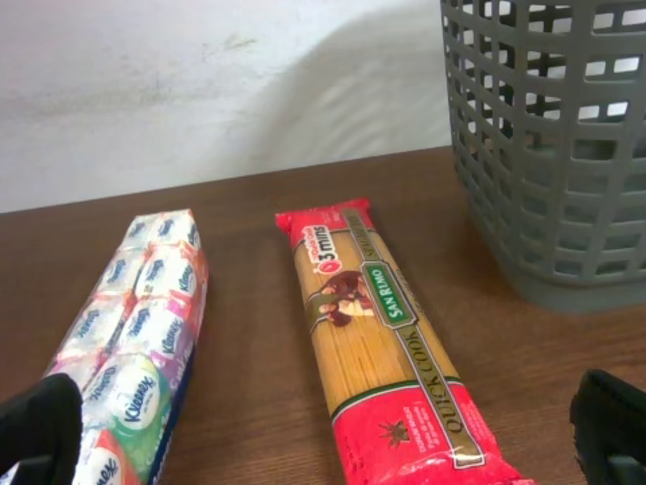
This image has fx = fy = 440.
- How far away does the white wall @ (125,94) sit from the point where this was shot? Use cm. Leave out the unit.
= 56.0
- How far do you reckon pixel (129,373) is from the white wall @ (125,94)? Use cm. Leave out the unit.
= 42.4
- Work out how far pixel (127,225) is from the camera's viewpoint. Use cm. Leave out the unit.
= 54.6
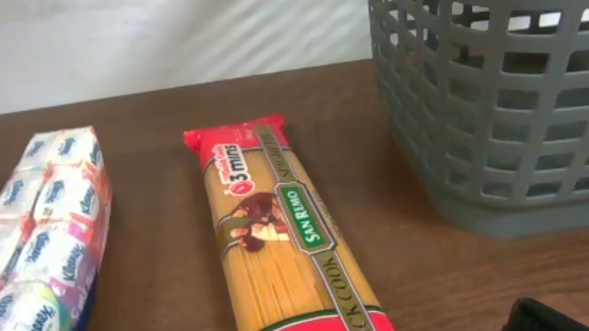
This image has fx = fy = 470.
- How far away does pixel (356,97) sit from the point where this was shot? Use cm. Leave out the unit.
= 55.2
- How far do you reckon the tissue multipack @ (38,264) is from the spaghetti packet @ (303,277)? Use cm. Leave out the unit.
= 15.6
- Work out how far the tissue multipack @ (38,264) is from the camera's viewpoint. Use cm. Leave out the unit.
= 26.2
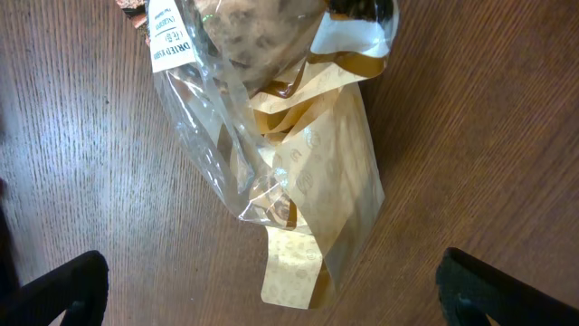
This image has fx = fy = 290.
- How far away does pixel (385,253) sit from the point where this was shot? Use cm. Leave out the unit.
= 20.7
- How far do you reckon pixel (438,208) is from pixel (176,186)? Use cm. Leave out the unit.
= 16.7
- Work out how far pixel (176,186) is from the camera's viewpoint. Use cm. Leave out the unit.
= 18.4
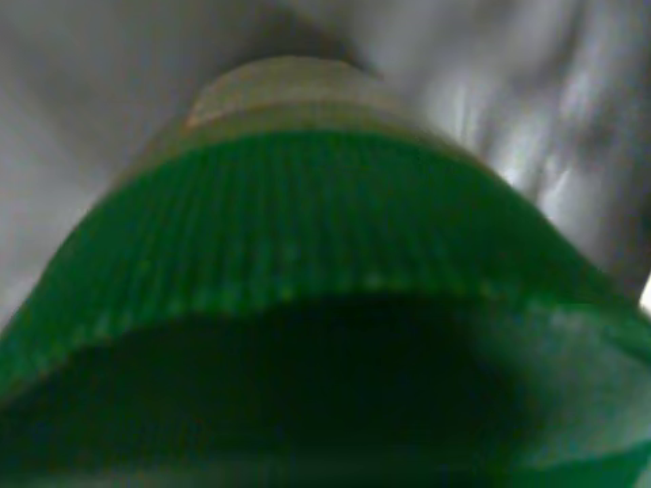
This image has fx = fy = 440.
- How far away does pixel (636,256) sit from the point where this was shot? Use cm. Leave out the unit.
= 11.2
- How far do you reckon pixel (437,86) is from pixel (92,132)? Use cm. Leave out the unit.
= 8.0
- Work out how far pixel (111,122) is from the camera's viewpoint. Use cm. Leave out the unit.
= 9.8
